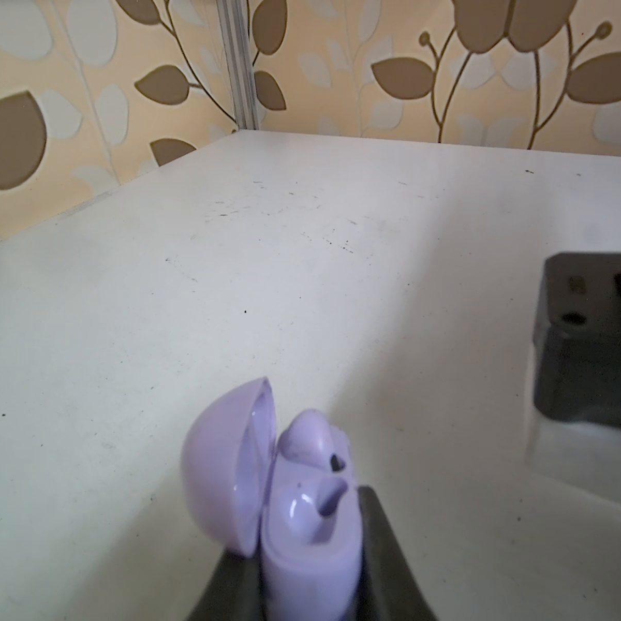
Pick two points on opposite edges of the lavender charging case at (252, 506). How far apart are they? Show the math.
Physical size ≈ 3.6 cm
Edges: (193, 517), (356, 489)
Size in the image = √((356 - 193)² + (517 - 489)²) = 165 px
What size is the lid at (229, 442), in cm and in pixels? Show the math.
Physical size ≈ 3.4 cm
Edges: (212, 537), (240, 386)
Size in the image = √((240 - 212)² + (537 - 386)²) = 154 px
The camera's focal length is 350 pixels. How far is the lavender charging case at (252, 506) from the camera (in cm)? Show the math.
Depth = focal length · physical size / size in the image = 350 · 3.6 / 165 = 7.6 cm
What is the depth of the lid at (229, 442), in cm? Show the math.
Depth = focal length · physical size / size in the image = 350 · 3.4 / 154 = 7.7 cm
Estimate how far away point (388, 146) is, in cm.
55.8
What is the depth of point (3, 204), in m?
0.425
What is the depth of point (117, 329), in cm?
27.0
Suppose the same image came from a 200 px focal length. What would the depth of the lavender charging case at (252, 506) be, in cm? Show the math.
Depth = focal length · physical size / size in the image = 200 · 3.6 / 165 = 4.4 cm
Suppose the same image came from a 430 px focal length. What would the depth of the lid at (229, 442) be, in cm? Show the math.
Depth = focal length · physical size / size in the image = 430 · 3.4 / 154 = 9.5 cm
